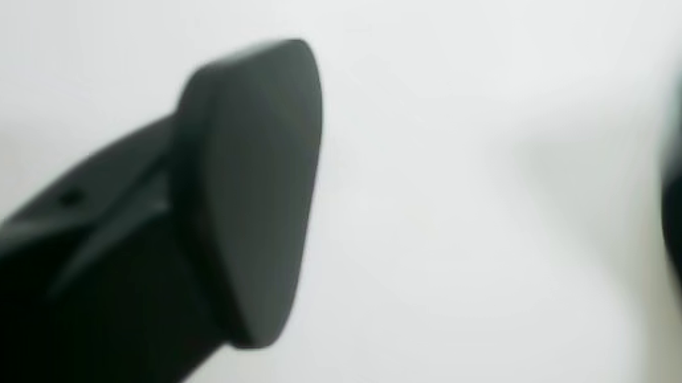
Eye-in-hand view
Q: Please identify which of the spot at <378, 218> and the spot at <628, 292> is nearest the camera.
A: The spot at <628, 292>.
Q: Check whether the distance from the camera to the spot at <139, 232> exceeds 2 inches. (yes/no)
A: Yes.
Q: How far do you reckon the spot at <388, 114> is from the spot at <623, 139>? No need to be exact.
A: ~3 inches.
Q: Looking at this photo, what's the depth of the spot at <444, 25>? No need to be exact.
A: ~9 inches.
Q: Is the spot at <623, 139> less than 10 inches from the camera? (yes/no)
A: Yes.
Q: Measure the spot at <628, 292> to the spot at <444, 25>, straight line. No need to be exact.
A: ~4 inches.
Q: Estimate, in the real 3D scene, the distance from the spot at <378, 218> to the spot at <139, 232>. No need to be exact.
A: ~6 inches.
